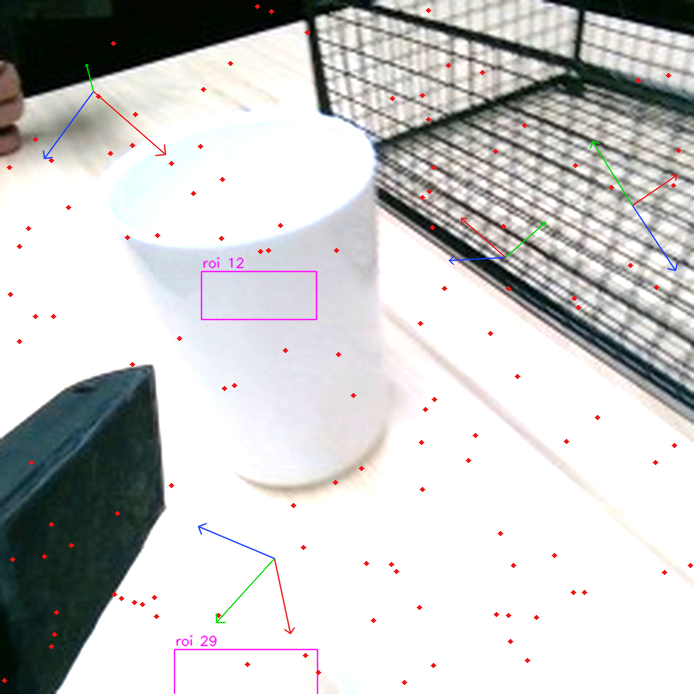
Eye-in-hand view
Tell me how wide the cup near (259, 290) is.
approx. 6.3 centimeters
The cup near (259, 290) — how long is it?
approx. 12.0 centimeters
